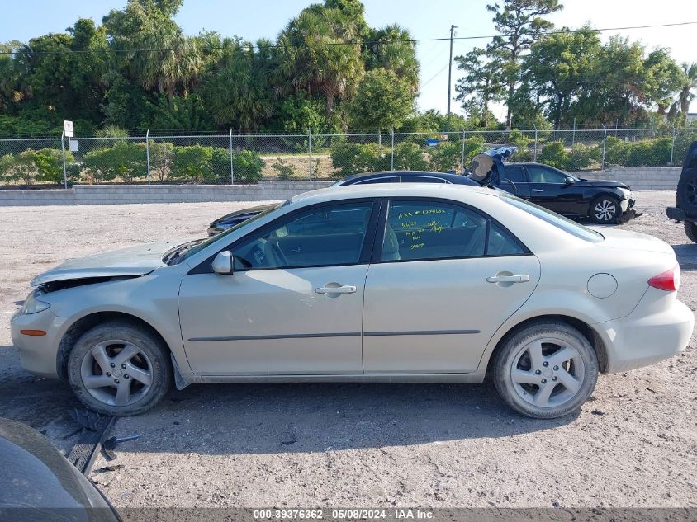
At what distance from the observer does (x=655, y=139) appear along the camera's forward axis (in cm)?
2381

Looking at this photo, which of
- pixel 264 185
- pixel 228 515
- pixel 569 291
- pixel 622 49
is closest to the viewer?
pixel 228 515

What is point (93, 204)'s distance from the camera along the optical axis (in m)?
21.5

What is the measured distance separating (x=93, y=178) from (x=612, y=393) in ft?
71.5

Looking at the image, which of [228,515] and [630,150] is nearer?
[228,515]

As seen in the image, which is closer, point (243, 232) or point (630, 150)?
point (243, 232)

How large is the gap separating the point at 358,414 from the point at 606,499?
1672mm

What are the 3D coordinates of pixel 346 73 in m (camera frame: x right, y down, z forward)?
(-0.12, -10.69, 33.47)

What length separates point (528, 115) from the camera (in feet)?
128

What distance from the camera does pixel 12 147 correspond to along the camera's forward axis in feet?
73.5

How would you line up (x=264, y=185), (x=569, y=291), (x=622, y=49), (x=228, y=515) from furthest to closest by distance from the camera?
(x=622, y=49)
(x=264, y=185)
(x=569, y=291)
(x=228, y=515)

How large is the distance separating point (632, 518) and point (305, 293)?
2.25 meters

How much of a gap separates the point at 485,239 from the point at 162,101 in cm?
3546

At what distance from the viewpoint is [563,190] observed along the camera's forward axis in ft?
43.8

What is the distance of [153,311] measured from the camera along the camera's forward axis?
3999mm

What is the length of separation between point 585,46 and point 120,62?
29.0 m

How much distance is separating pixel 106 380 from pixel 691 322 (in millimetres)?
4129

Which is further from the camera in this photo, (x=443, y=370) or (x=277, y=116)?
(x=277, y=116)

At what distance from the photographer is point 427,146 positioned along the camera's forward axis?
2266cm

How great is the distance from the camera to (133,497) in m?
3.24

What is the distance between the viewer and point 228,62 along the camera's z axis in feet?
116

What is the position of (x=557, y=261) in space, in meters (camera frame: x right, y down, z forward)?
(1.40, 0.00, 3.93)

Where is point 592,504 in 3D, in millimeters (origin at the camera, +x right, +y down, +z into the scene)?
(1298, 1295, 3122)
